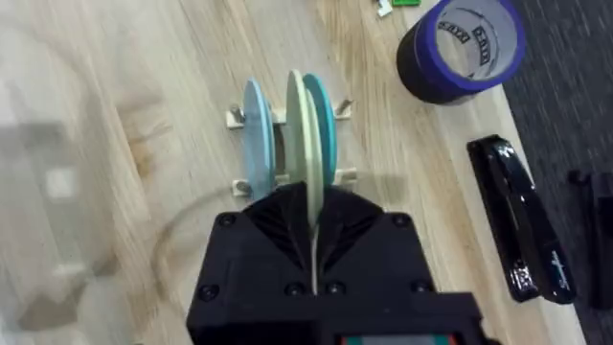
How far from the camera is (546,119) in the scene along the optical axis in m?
1.36

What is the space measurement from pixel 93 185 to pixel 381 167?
11.54 inches

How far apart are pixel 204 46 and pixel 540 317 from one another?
47.5cm

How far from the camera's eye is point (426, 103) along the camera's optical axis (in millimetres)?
389

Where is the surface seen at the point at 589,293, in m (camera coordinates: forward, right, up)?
(1.355, 1.080, -0.491)

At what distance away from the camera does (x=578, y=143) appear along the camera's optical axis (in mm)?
1375

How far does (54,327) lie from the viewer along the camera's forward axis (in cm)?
33.4

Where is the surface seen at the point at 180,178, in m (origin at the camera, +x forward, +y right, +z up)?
(0.354, -0.131, -0.012)

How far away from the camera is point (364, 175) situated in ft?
1.24

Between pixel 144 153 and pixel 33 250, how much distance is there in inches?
5.40

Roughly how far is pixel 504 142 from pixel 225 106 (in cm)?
29.2

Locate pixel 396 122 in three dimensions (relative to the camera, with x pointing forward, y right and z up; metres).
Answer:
(0.384, 0.093, 0.050)

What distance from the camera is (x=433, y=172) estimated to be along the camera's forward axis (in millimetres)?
387

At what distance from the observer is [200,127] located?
1.174 feet

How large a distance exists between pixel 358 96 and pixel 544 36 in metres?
1.39

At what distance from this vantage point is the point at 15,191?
1.098 ft

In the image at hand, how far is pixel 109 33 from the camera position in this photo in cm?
35.0

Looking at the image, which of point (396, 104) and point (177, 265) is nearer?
point (177, 265)

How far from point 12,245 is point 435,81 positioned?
1.413 feet

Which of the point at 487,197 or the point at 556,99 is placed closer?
the point at 487,197

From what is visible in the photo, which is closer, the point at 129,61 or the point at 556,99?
the point at 129,61
